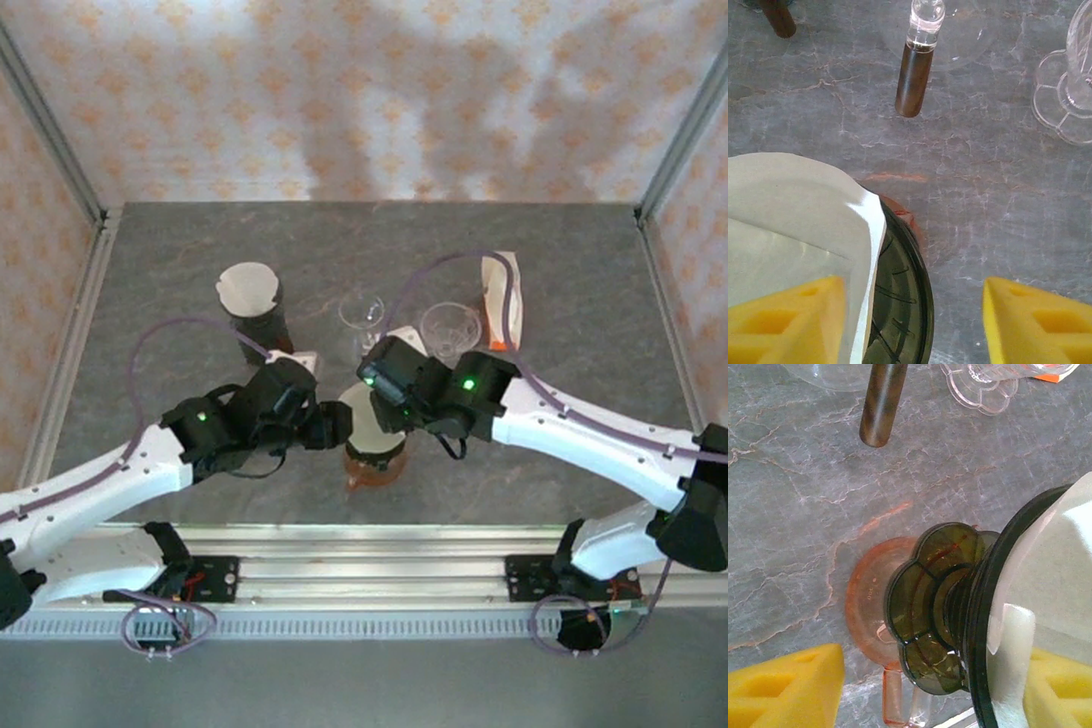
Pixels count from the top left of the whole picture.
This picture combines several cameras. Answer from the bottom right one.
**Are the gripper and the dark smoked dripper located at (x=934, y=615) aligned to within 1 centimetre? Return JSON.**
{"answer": false}

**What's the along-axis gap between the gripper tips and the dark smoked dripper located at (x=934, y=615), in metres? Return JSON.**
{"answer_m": 0.055}

